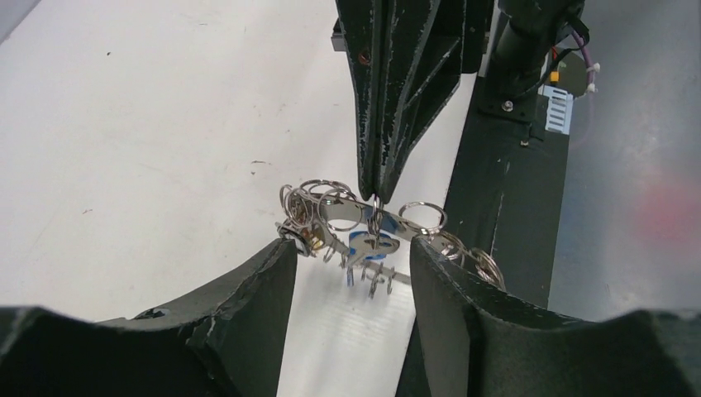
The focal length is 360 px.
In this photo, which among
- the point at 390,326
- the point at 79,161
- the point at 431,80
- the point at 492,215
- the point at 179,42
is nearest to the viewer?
the point at 431,80

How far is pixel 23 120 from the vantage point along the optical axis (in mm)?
484

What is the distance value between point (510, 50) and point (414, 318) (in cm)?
33.8

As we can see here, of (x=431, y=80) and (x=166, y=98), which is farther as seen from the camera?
(x=166, y=98)

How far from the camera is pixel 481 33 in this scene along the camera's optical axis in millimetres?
165

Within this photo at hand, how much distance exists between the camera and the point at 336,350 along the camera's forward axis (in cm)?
36.4

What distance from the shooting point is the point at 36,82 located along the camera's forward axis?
1.660 feet

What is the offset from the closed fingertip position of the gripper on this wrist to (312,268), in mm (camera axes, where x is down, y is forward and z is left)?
(55, 247, 46)

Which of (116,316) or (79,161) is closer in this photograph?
(116,316)

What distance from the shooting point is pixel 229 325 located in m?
0.07

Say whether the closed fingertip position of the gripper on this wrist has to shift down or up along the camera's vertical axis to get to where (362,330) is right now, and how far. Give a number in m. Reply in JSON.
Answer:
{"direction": "down", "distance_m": 0.114}

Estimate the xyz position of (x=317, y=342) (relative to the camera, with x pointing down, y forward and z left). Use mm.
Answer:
(145, 367, 40)

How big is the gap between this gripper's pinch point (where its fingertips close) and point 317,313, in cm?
25.2

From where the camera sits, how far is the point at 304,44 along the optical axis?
511 mm

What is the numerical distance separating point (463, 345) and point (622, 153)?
47.8 centimetres

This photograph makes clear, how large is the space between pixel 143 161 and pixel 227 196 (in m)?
0.13

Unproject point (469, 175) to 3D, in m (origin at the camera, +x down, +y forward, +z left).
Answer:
(-0.031, 0.429, -0.136)

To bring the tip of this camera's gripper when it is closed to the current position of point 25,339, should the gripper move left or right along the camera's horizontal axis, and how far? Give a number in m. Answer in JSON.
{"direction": "left", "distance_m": 0.029}

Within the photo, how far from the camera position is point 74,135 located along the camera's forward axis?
0.47m

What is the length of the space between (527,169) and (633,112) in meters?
0.17

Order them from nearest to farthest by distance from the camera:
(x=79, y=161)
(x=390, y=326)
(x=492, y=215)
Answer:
(x=390, y=326) → (x=492, y=215) → (x=79, y=161)

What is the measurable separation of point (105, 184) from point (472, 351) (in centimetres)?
50.5

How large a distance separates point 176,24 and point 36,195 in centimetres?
30.4

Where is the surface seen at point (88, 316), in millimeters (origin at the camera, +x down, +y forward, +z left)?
(125, 386, 292)

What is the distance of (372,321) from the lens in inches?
14.69

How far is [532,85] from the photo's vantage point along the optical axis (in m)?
0.46
